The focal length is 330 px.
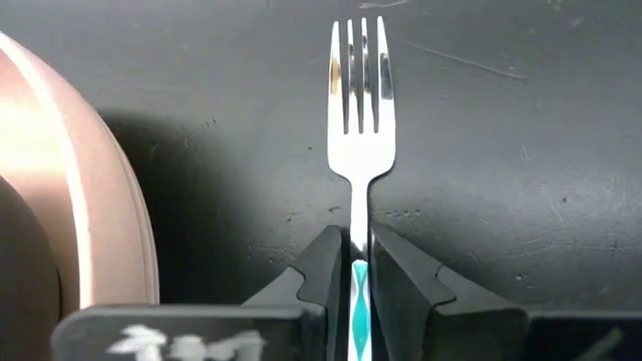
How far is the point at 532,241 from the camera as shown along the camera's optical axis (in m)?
0.096

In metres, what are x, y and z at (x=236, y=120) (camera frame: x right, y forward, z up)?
(-0.033, 0.123, 0.023)

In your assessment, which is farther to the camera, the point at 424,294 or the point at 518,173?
the point at 518,173

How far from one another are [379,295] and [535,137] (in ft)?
0.223

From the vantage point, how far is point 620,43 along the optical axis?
0.314ft

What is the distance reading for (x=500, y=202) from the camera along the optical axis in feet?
0.325

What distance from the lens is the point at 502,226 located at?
0.098 metres

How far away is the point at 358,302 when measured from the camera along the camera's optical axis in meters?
0.100

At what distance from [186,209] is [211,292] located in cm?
3.3

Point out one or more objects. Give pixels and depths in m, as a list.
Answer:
- fork [353,110]: 0.111 m

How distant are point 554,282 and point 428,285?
5.7 cm

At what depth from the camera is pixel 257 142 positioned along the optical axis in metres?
0.119

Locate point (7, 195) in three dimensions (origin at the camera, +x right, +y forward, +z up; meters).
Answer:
(-0.102, 0.103, -0.005)

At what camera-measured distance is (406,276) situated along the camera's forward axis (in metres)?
0.069

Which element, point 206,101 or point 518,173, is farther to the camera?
point 206,101

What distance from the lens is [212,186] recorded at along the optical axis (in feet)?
0.401

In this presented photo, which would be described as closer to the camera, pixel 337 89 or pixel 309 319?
pixel 309 319

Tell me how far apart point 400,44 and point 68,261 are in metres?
0.136
